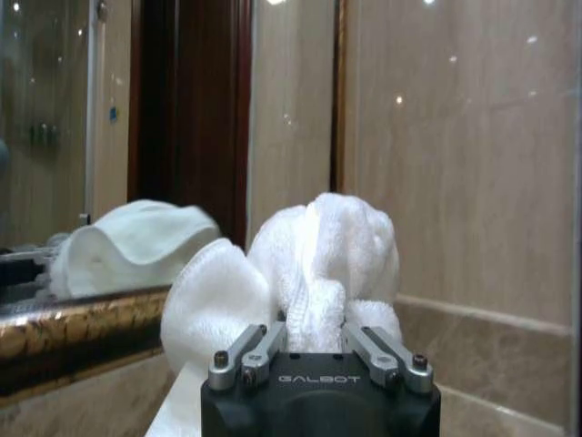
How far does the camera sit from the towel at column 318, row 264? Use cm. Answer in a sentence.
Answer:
The distance from the camera to the towel at column 318, row 264 is 20.0 centimetres.
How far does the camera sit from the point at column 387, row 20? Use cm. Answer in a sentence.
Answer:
The distance from the camera to the point at column 387, row 20 is 68.1 centimetres.
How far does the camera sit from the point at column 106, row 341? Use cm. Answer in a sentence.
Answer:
The distance from the camera to the point at column 106, row 341 is 27.1 centimetres.
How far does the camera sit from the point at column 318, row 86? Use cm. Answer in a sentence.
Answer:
The distance from the camera to the point at column 318, row 86 is 78.0 centimetres.
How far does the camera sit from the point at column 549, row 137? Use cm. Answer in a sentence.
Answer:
The distance from the camera to the point at column 549, row 137 is 49.9 centimetres.
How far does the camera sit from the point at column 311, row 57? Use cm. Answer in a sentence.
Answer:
The distance from the camera to the point at column 311, row 57 is 79.7 centimetres.
